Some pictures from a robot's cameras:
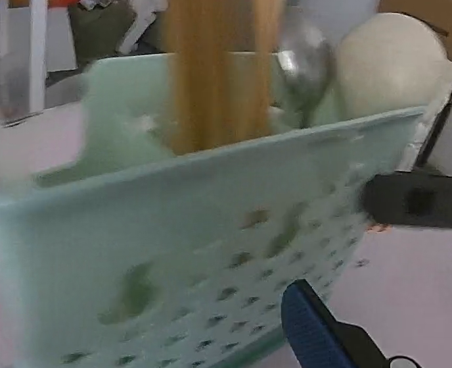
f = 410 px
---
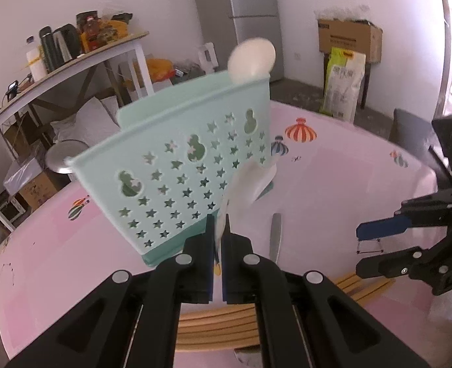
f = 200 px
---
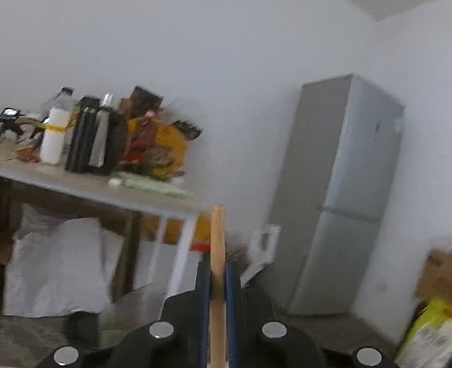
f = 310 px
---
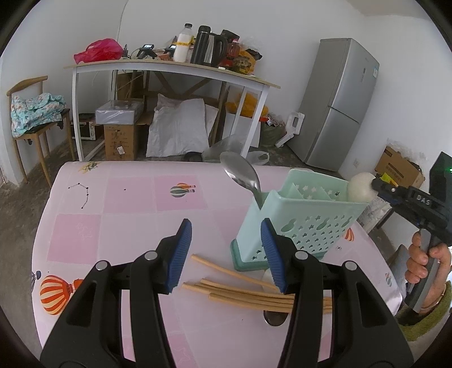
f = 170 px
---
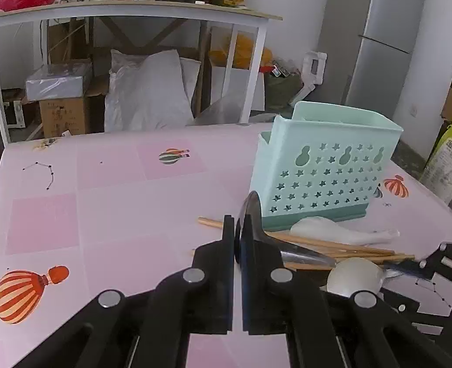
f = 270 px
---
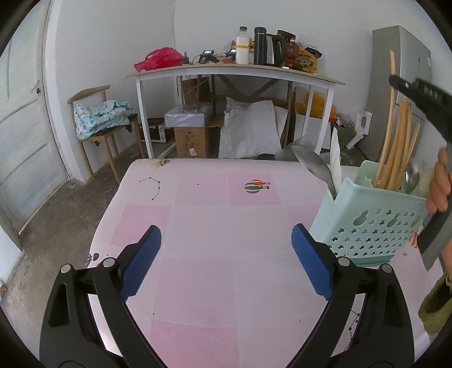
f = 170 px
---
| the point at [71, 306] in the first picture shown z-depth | 84 mm |
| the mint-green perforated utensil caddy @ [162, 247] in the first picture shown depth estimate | 92 mm |
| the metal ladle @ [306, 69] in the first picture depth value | 182 mm |
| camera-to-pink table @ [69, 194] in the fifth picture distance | 307 mm |
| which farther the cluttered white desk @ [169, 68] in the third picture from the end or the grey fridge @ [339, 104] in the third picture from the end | the grey fridge |
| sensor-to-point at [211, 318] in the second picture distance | 150 mm |
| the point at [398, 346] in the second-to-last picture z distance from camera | 52 mm |
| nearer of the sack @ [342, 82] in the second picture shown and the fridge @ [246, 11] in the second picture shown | the sack |
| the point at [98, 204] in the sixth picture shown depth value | 914 mm |
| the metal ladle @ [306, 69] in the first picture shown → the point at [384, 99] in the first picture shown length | 39 mm |
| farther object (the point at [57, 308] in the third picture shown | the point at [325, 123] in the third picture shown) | the point at [325, 123] in the third picture shown |
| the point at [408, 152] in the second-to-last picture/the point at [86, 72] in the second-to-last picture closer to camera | the point at [86, 72] in the second-to-last picture |
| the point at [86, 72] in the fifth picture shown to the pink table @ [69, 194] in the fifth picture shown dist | 991 mm |
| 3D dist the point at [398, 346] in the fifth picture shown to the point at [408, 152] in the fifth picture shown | 2308 mm |
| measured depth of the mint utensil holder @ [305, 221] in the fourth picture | 182 mm |
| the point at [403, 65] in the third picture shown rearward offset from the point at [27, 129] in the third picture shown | 901 mm |
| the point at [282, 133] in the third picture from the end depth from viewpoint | 1976 mm |
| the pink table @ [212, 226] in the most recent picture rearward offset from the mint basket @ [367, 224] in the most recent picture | 121 mm |
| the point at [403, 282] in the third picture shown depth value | 1789 mm |
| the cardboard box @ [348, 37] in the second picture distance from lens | 939 mm |
